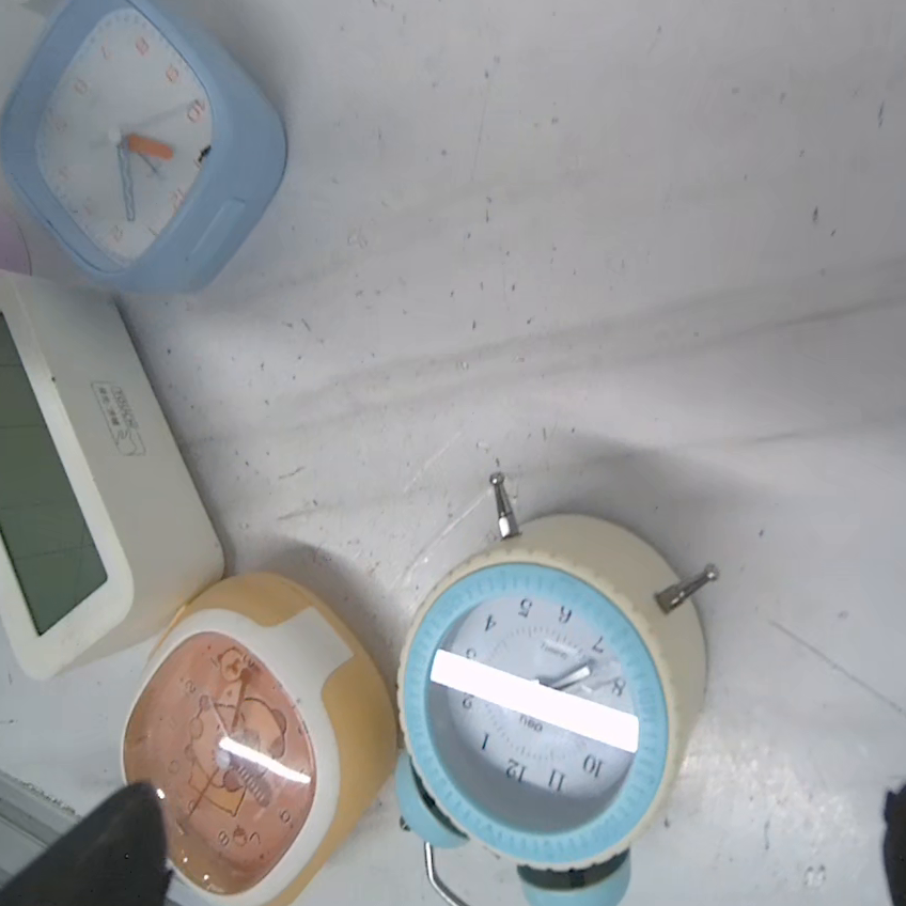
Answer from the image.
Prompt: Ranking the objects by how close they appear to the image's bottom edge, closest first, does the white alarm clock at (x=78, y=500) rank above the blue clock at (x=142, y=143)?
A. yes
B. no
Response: A

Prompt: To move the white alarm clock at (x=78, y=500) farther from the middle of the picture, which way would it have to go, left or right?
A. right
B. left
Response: B

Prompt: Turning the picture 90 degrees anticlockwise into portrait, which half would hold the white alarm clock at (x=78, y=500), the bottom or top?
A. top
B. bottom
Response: B

